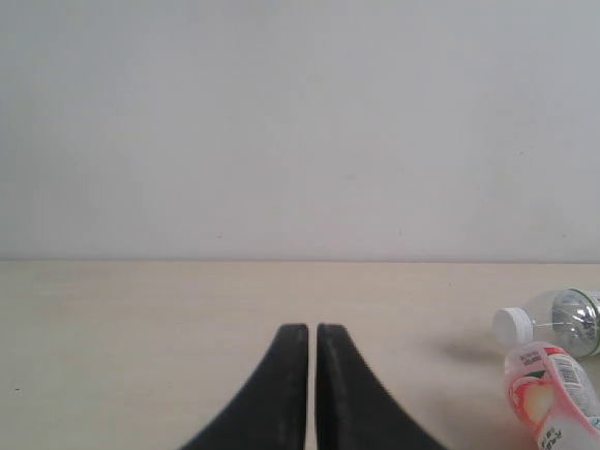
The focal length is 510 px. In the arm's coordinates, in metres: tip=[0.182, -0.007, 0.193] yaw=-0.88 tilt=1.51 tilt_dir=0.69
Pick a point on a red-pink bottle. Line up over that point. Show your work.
Red-pink bottle: pixel (568, 419)
Spot straight below the gripper: below the picture
Gap right in the picture ≈ 0.163 m
Gap up in the picture ≈ 0.142 m
Picture right, in the arm's axes = (cos(yaw), sin(yaw)) = (cos(-0.88), sin(-0.88)) = (0.637, -0.771)
Picture up, in the arm's axes = (-sin(yaw), cos(yaw)) = (0.771, 0.637)
Move = gap right × picture right + gap up × picture up = 0.163 × (0.637, -0.771) + 0.142 × (0.771, 0.637) = (0.213, -0.035) m
Target = tip + move = (0.182, -0.007) + (0.213, -0.035) = (0.395, -0.042) m
Distance to move = √(0.213² + (-0.035)²) = 0.216 m
Lined up to begin with (within 0.02 m)? 0.216 ≥ 0.02, so no
